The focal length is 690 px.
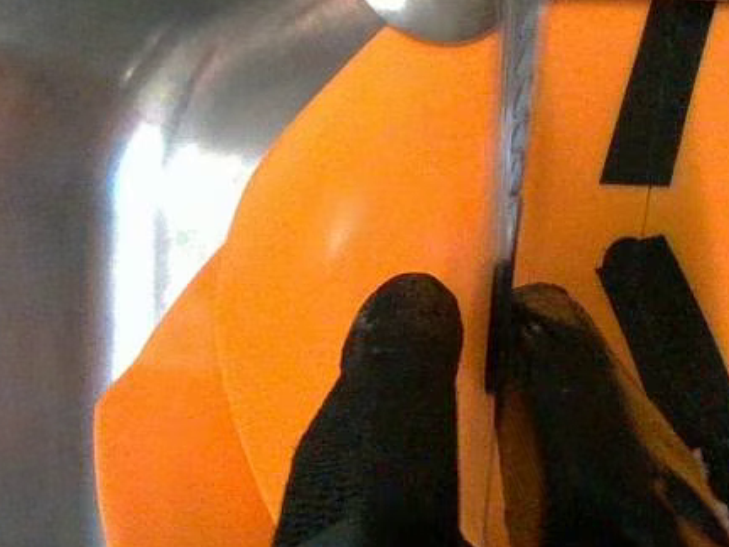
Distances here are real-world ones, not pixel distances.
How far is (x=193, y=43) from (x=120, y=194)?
0.069 metres

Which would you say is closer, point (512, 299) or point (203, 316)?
point (512, 299)

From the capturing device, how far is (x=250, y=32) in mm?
261

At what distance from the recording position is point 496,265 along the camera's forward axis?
9.9 centimetres

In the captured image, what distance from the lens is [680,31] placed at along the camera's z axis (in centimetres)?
14.5

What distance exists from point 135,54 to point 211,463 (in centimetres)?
16.3

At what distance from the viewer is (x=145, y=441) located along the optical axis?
20.8 cm

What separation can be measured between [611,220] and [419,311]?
90 millimetres

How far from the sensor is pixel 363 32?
0.774 ft

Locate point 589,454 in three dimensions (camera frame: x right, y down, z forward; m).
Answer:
(0.021, 0.017, 0.062)

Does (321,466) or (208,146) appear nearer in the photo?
(321,466)

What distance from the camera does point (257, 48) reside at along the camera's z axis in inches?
10.34

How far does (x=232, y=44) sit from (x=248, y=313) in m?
0.113

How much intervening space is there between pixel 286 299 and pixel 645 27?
125 millimetres

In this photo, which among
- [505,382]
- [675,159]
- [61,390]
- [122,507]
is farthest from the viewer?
[61,390]

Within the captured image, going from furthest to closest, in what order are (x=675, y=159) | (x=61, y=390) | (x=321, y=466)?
(x=61, y=390)
(x=675, y=159)
(x=321, y=466)

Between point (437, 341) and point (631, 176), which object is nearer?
point (437, 341)

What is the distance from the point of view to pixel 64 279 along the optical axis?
28.1cm

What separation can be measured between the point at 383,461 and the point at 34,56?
0.807 ft

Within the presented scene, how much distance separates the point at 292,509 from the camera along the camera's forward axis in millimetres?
61

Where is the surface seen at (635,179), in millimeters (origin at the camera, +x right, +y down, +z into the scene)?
(63, -22, 154)

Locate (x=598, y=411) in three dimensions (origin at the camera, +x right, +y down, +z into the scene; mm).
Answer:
(23, 14, 66)

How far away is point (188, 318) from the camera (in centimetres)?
22.8
